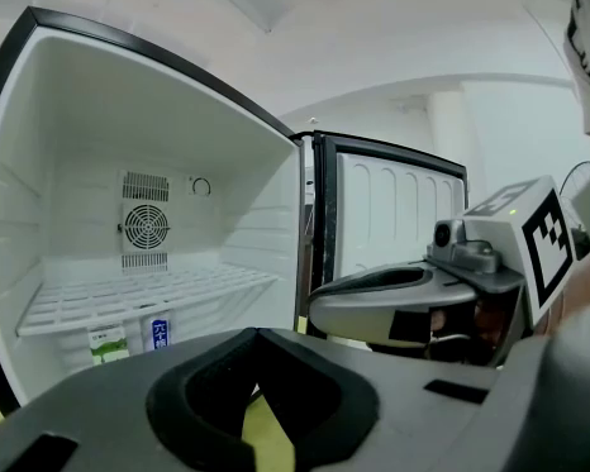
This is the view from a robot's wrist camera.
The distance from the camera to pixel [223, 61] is 1922 millimetres.
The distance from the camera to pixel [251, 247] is 378 millimetres.
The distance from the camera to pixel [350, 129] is 2604 millimetres.
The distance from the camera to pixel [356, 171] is 330 millimetres.
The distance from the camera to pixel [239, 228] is 392 millimetres.
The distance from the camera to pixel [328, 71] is 1340 millimetres.
